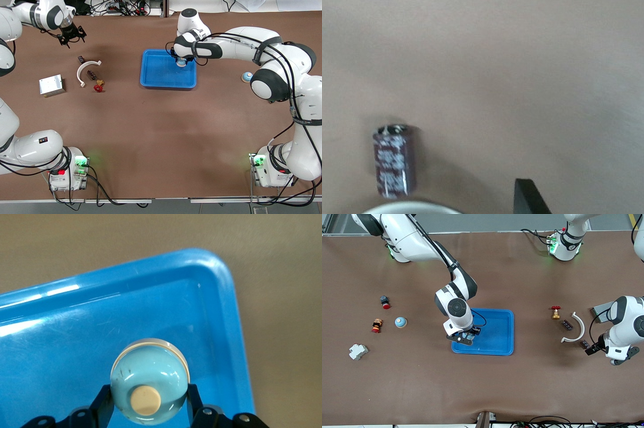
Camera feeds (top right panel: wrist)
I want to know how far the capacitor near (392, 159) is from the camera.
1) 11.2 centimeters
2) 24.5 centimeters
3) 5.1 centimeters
2)

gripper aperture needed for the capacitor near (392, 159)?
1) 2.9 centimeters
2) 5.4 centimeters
1)

